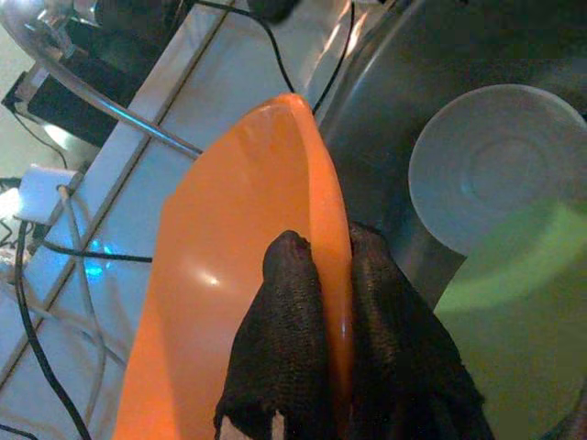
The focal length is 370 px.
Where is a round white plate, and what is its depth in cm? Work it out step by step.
Position in the image: (504, 148)
Endpoints: (465, 93), (521, 207)
Span in pixels = √((521 - 465)² + (207 - 93)²) = 127 px
Actual span ≈ 12.8 cm
Distance = focal length × actual span / span in pixels = 370 × 12.8 / 127 = 37.3 cm
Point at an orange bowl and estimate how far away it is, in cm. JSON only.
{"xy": [263, 182], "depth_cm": 17.4}
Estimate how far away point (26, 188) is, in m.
0.418
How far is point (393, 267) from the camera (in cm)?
7.4
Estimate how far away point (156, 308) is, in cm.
23.6
